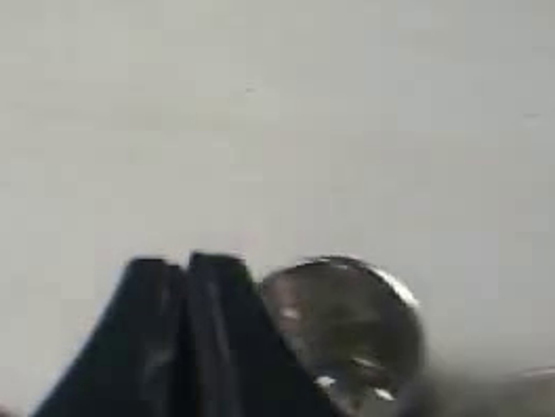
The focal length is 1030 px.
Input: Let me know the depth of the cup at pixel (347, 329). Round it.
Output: 39cm.
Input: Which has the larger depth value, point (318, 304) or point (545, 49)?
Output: Point (545, 49).
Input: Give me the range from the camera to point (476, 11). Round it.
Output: 58cm.
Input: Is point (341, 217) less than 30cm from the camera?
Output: No.
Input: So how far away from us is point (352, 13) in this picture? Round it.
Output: 59cm.
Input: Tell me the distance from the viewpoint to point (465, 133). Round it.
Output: 52cm.
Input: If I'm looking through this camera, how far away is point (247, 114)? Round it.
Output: 55cm.
